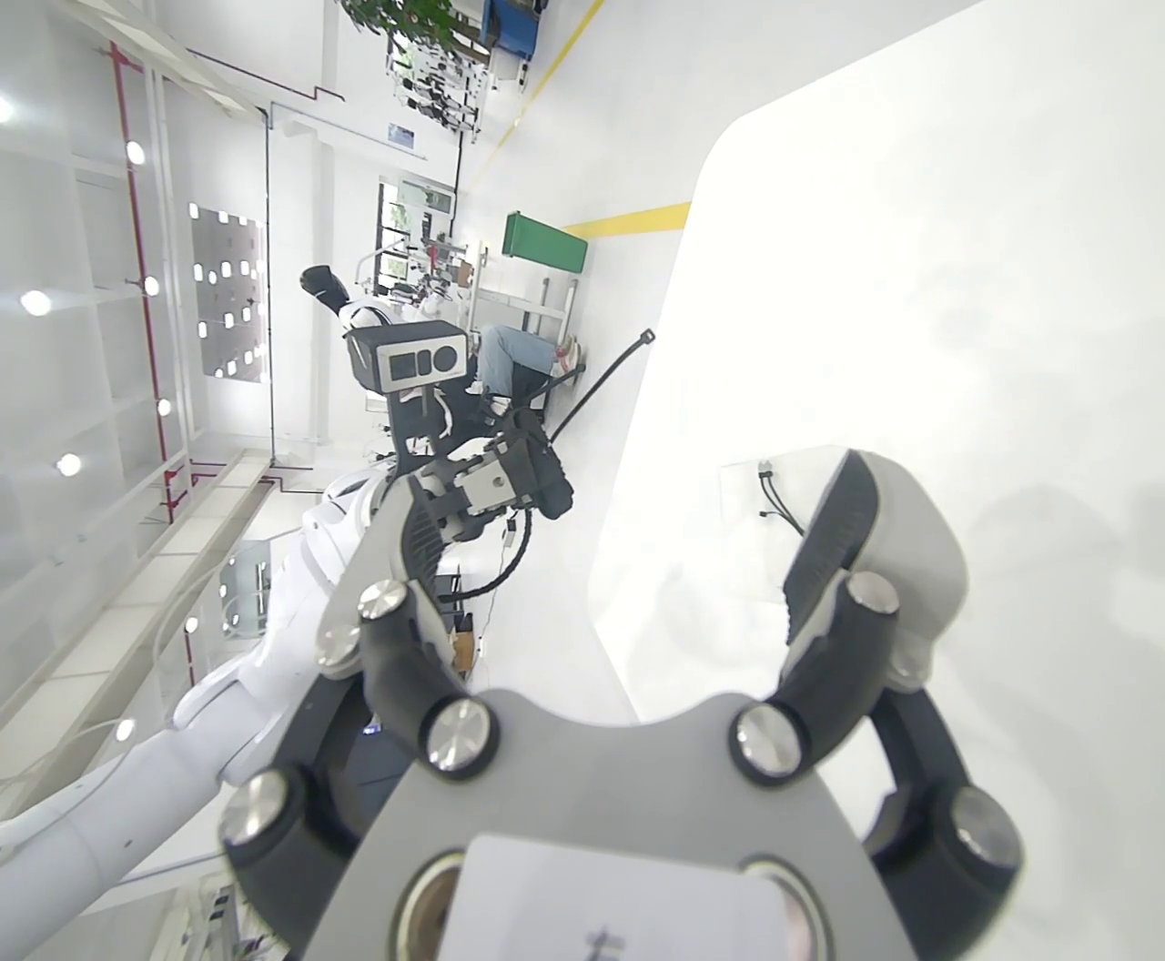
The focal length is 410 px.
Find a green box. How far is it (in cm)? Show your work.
Pixel: (535, 241)
Edges: (505, 232), (585, 252)
Size in pixels = sqrt((585 - 505)^2 + (252 - 232)^2) = 82 px
Physical size: about 49.4 cm
Depth = focal length * physical size / size in pixels = 410 * 49.4 / 82 = 247.0 cm
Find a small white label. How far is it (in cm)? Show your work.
Pixel: (528, 899)
Edges: (454, 897), (782, 897)
Size in pixels = 782 - 454 = 328 px
Physical size: about 3.5 cm
Depth = focal length * physical size / size in pixels = 410 * 3.5 / 328 = 4.4 cm
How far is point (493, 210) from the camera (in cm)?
465.4
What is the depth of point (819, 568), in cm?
8.2
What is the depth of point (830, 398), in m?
0.270
